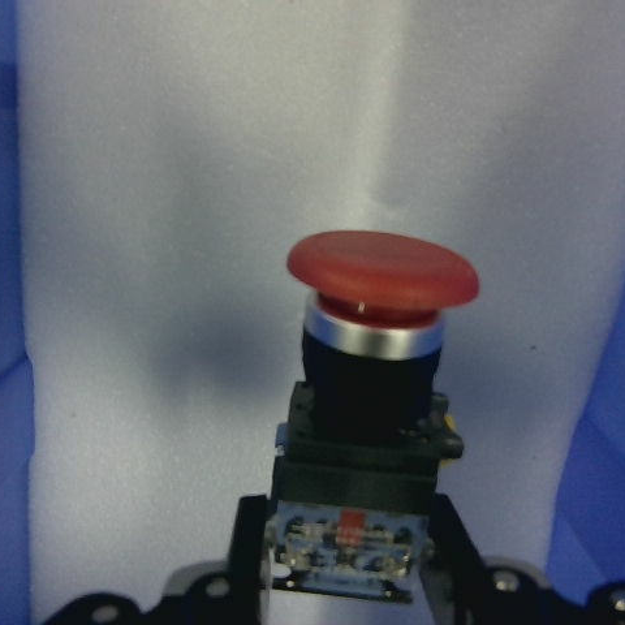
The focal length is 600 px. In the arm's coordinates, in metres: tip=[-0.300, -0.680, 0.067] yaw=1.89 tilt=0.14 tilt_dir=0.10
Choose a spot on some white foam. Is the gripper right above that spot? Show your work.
White foam: at (177, 195)
Going straight down, the gripper lands at: (344, 534)
Offset right in the picture ≈ -0.047 m
Offset up in the picture ≈ 0.088 m
Picture right, in the arm's axes = (cos(yaw), sin(yaw)) = (cos(1.89), sin(1.89)) = (-0.314, 0.949)
Picture up, in the arm's axes = (-sin(yaw), cos(yaw)) = (-0.949, -0.314)
Move = offset right · picture right + offset up · picture up = -0.047 · (-0.314, 0.949) + 0.088 · (-0.949, -0.314) = (-0.069, -0.072) m
Target = tip + move = (-0.300, -0.680) + (-0.069, -0.072) = (-0.369, -0.752) m
Length of the move = √((-0.069)² + (-0.072)²) = 0.100 m
Lined up (within 0.02 m)? 0.100 ≥ 0.02, so no
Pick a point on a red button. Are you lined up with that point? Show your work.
Red button: at (382, 274)
Going straight down, the gripper lands at: (344, 534)
Offset right in the picture ≈ 0.008 m
Offset up in the picture ≈ 0.072 m
Picture right, in the arm's axes = (cos(yaw), sin(yaw)) = (cos(1.89), sin(1.89)) = (-0.314, 0.949)
Picture up, in the arm's axes = (-sin(yaw), cos(yaw)) = (-0.949, -0.314)
Move = offset right · picture right + offset up · picture up = 0.008 · (-0.314, 0.949) + 0.072 · (-0.949, -0.314) = (-0.071, -0.015) m
Target = tip + move = (-0.300, -0.680) + (-0.071, -0.015) = (-0.371, -0.695) m
Length of the move = √((-0.071)² + (-0.015)²) = 0.073 m
Lined up (within 0.02 m)? 0.073 ≥ 0.02, so no
